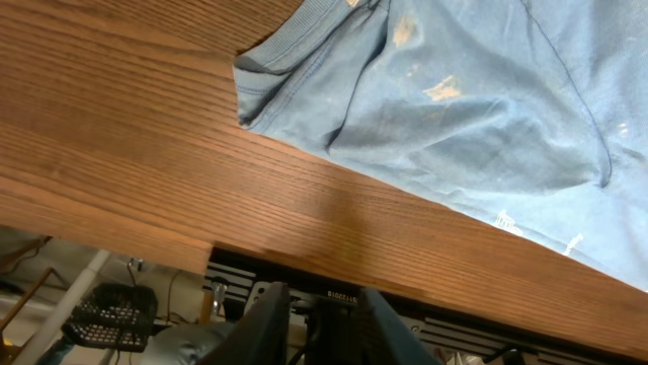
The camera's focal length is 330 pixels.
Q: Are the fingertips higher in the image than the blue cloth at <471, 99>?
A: No.
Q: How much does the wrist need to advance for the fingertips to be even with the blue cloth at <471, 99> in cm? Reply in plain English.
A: The blue cloth at <471, 99> lies ahead of the gripper tips, along the gripper axis, by 15.8 cm.
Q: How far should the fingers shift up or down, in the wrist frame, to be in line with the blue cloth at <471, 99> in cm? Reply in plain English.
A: Aligning the fingers with the blue cloth at <471, 99>, as seen in the wrist camera, takes a vertical move of 2.4 cm up.
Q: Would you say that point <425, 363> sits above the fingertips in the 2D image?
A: No.
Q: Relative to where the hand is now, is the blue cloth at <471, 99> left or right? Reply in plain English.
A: To bring the tool in line with the blue cloth at <471, 99>, nudge it right.
